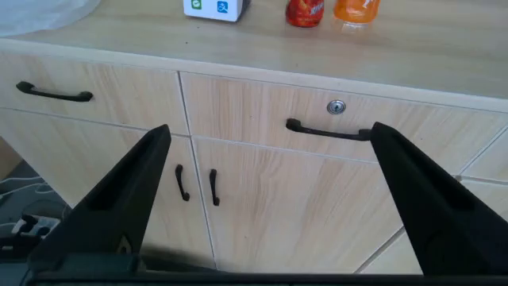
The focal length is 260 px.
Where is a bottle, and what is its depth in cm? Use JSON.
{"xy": [311, 15], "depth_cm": 39.7}
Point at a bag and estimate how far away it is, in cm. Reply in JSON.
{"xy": [28, 16], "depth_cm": 36.7}
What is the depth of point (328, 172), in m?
0.489
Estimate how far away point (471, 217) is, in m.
0.072
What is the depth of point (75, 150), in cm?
56.1
